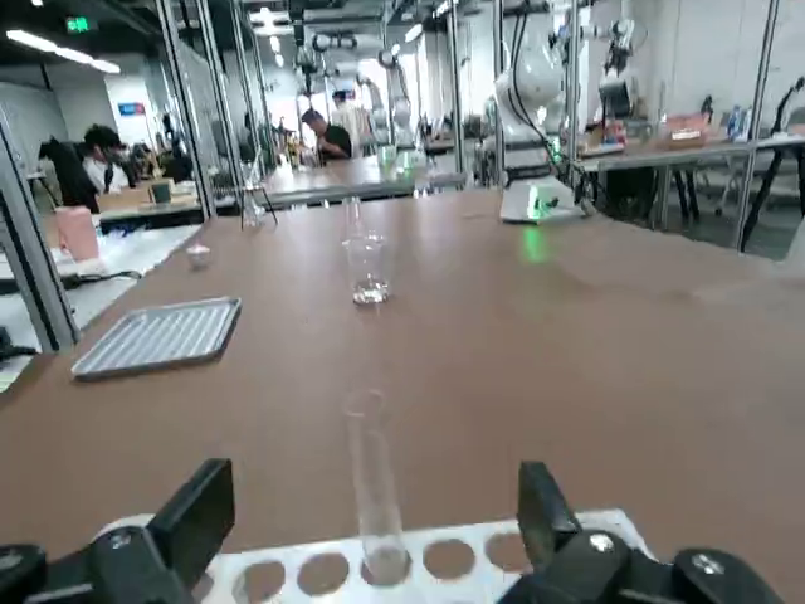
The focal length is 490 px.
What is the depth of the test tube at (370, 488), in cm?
20.8
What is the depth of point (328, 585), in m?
0.210
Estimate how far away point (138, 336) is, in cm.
76.2
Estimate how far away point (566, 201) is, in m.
1.326
